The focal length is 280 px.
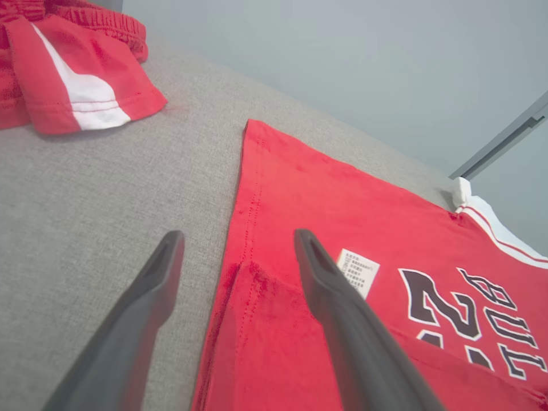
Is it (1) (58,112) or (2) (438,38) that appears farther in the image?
(2) (438,38)

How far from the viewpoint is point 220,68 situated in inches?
14.20

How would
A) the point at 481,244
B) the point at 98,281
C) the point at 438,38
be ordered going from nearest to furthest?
the point at 98,281, the point at 481,244, the point at 438,38

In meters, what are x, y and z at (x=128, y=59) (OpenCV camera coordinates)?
(-0.121, -0.123, 0.220)

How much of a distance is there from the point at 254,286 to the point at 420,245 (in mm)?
181

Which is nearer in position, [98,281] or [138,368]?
[138,368]

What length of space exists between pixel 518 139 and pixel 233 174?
859 millimetres

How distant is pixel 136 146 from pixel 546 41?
2.737ft

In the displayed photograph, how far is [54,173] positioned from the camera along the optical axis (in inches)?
6.03

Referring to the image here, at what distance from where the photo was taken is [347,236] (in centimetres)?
23.1

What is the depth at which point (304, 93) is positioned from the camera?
0.697 m

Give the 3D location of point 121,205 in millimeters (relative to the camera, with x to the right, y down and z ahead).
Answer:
(-91, 0, 160)

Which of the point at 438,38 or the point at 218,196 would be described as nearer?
the point at 218,196

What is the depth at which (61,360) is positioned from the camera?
11.1cm

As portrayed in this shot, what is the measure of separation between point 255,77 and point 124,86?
0.523 metres

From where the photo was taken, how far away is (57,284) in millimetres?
124

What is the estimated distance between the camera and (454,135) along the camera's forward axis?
770 mm

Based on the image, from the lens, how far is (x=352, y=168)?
29.2cm

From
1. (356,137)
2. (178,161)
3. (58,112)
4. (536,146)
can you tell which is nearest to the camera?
(58,112)

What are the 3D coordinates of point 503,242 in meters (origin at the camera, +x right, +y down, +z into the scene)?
(0.272, 0.044, 0.361)

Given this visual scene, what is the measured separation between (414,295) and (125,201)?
217 millimetres

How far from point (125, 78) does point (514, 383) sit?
1.216 feet

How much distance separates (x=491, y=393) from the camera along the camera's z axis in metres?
0.198
